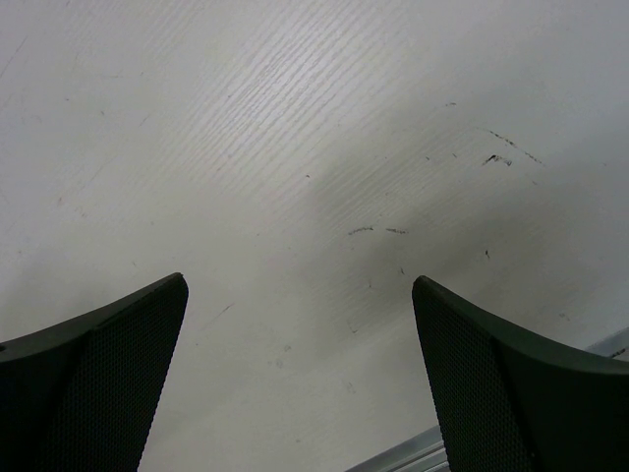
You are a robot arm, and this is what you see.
Tell me how far into the scene the point at (x=306, y=60) sits, measured from the camera. In centimeters, please.
Answer: 22.0
which is nearer, the point at (x=409, y=168) or the point at (x=158, y=225)
Answer: point at (x=409, y=168)
I'm wondering how far the point at (x=409, y=168) is from the point at (x=89, y=250). In centimeters, please.
Answer: 24.0
